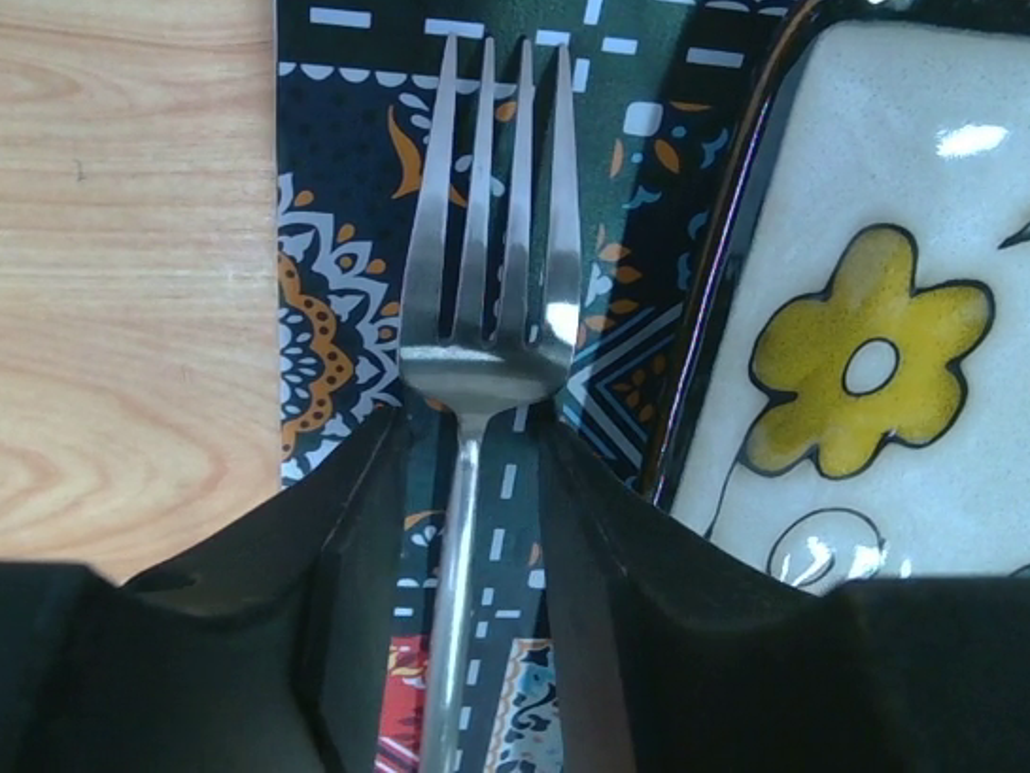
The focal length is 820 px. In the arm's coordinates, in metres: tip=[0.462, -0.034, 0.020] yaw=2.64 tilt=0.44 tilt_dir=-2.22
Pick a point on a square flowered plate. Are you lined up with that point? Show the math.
Square flowered plate: pixel (966, 399)
Where the gripper would land: (468, 429)
Error right in the picture ≈ 0.088 m
Error up in the picture ≈ 0.008 m
Picture right, in the arm's axes = (cos(yaw), sin(yaw)) = (cos(2.64), sin(2.64)) = (-0.877, 0.481)
Picture up, in the arm's axes = (-sin(yaw), cos(yaw)) = (-0.481, -0.877)
Move = error right × picture right + error up × picture up = 0.088 × (-0.877, 0.481) + 0.008 × (-0.481, -0.877) = (-0.081, 0.035) m
Goal = tip + move = (0.462, -0.034) + (-0.081, 0.035) = (0.381, 0.001) m
Distance to move = √((-0.081)² + 0.035²) = 0.088 m
Lined up (within 0.02 m)? 0.088 ≥ 0.02, so no
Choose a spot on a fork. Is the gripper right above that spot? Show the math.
Fork: pixel (482, 371)
Where the gripper would land: (468, 429)
Error right in the picture ≈ 0.002 m
Error up in the picture ≈ 0.016 m
Picture right, in the arm's axes = (cos(yaw), sin(yaw)) = (cos(2.64), sin(2.64)) = (-0.877, 0.481)
Picture up, in the arm's axes = (-sin(yaw), cos(yaw)) = (-0.481, -0.877)
Move = error right × picture right + error up × picture up = 0.002 × (-0.877, 0.481) + 0.016 × (-0.481, -0.877) = (-0.009, -0.013) m
Goal = tip + move = (0.462, -0.034) + (-0.009, -0.013) = (0.453, -0.047) m
Distance to move = √((-0.009)² + (-0.013)²) = 0.016 m
Lined up (within 0.02 m)? 0.016 < 0.02, so yes
